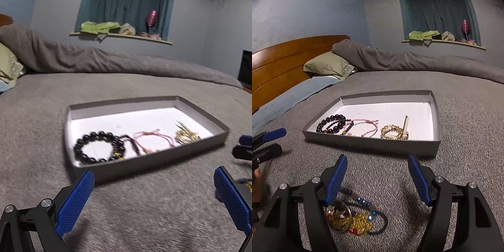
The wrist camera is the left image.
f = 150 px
Can you tell me which is farther away, the point at (235,68) or the shallow grey tray at (154,159)?
Probably the point at (235,68).
Which lies at the greater depth: the point at (182,132) or the rolled grey duvet at (104,59)?
My answer is the rolled grey duvet at (104,59).
Quick one: how much further out is the point at (224,100) than the point at (48,165) (inches)? Roughly is fine.
14 inches behind.
Ranking the point at (179,21) and the point at (238,155) by distance from the camera, which comes out farther?
I think the point at (179,21).
What's the distance from my viewpoint to the point at (197,81) (inches)? Roughly is fine.
Approximately 37 inches.
